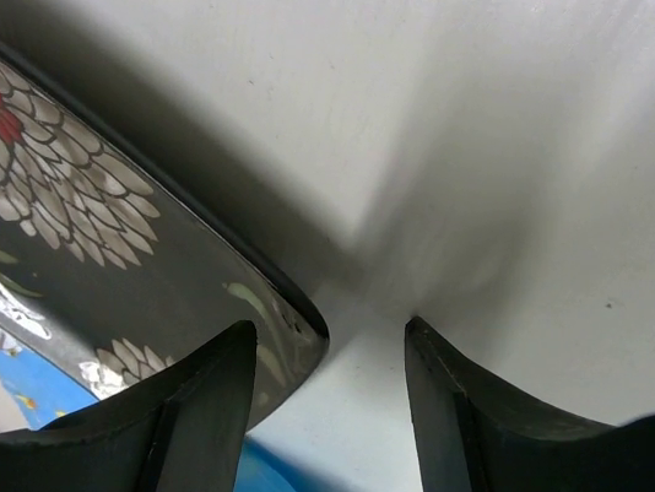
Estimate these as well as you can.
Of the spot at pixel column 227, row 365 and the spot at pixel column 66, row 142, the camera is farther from the spot at pixel column 66, row 142.
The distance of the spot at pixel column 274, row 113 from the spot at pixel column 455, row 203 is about 5.1 centimeters.
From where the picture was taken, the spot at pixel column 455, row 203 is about 11.6 centimeters away.
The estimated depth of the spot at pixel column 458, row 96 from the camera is 10.1 centimeters.
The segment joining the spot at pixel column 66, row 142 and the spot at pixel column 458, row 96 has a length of 12.3 centimeters.
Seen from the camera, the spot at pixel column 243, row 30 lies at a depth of 11.5 centimeters.
